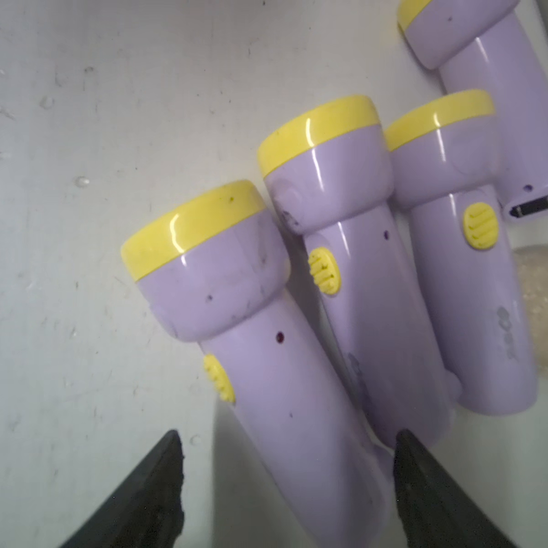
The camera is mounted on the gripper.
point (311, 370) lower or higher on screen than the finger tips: higher
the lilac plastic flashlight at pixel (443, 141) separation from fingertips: 112 mm
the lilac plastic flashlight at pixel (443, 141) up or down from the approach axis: up
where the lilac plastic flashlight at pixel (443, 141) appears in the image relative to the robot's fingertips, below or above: above
